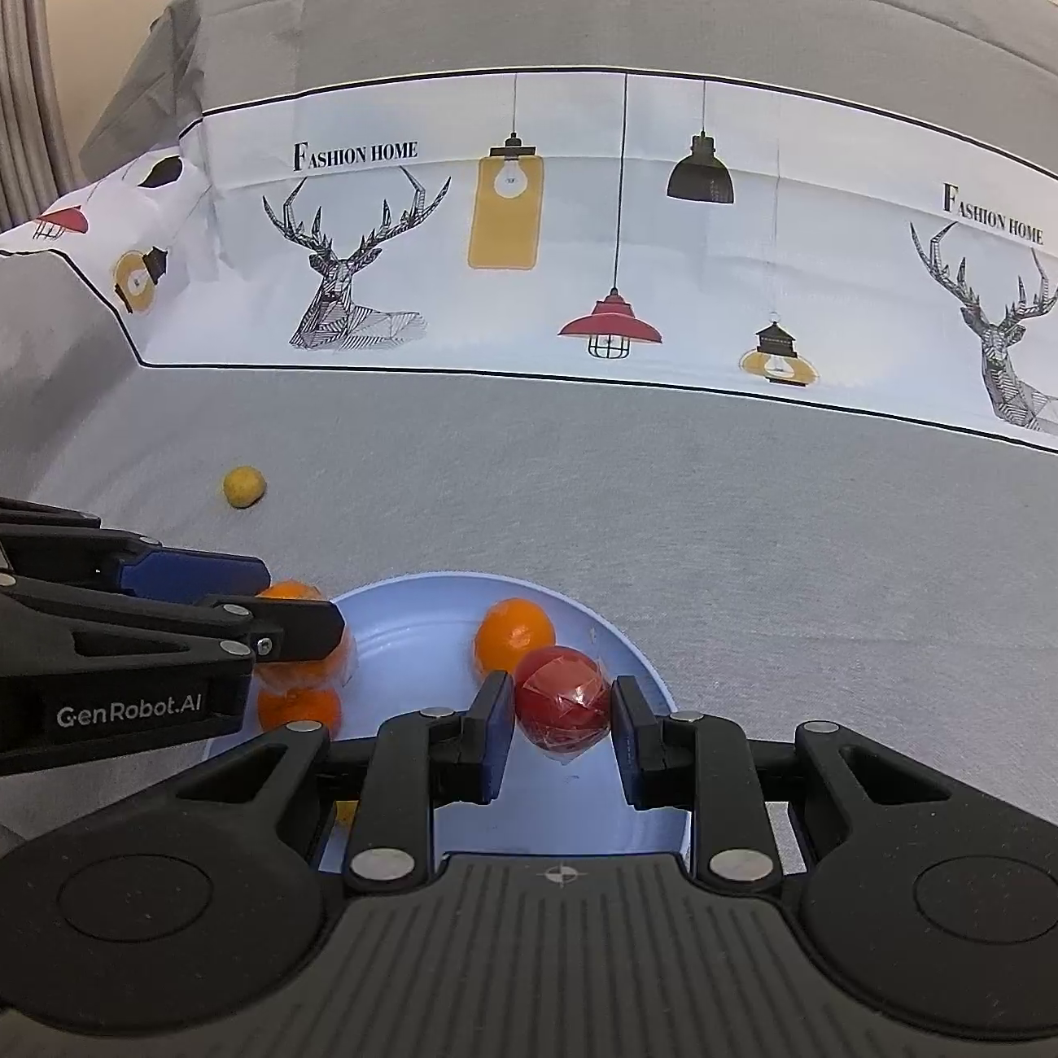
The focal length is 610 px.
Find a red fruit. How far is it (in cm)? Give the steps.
Position in the image: (561, 692)
Endpoints: (561, 646), (561, 752)
Apparent size = 752 - 646 = 106 px
Real size ≈ 2.6 cm
Distance = focal length · real size / apparent size = 610 · 2.6 / 106 = 15.0 cm
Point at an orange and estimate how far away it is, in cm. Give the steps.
Position in the image: (517, 626)
Endpoints: (473, 658), (544, 611)
Apparent size = √((544 - 473)² + (658 - 611)²) = 85 px
Real size ≈ 3.7 cm
Distance = focal length · real size / apparent size = 610 · 3.7 / 85 = 26.6 cm
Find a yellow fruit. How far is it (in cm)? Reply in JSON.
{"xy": [245, 487], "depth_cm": 34.1}
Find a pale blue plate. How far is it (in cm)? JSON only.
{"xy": [413, 626], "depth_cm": 28.3}
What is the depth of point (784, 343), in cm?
46.4
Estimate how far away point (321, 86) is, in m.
0.427
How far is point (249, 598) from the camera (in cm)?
15.4
